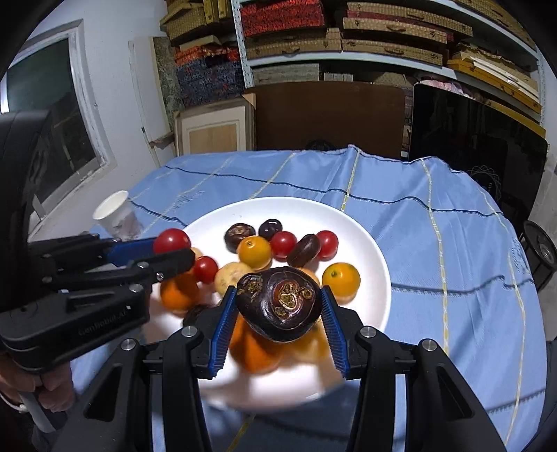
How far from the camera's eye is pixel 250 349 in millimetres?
138

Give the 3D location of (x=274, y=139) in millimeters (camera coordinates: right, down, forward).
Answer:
(-34, -573, 1168)

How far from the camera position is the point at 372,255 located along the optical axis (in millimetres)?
206

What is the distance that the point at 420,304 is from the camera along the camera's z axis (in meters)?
0.186

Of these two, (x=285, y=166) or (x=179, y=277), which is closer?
(x=179, y=277)

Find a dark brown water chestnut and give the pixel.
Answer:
(280, 304)

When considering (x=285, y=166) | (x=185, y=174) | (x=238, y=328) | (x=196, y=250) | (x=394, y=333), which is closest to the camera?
(x=238, y=328)

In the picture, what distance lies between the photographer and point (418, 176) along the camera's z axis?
0.338 metres

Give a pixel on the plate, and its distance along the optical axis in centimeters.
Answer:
(362,243), 22.2 centimeters

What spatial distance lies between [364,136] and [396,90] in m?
0.327

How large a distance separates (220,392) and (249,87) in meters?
1.369

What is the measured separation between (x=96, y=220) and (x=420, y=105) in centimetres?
121.1

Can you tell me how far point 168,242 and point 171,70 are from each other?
5.591 feet

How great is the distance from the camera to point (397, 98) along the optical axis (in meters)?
0.785

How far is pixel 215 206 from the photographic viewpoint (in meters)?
0.362

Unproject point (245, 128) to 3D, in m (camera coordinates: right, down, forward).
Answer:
(-0.202, -0.634, 1.125)

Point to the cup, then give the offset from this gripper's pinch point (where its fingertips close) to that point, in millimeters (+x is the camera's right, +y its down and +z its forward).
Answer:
[117,214], offset (-253, -72, 131)

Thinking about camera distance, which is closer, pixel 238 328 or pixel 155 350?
pixel 155 350

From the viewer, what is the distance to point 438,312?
173mm

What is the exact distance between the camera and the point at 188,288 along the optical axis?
18.8 centimetres
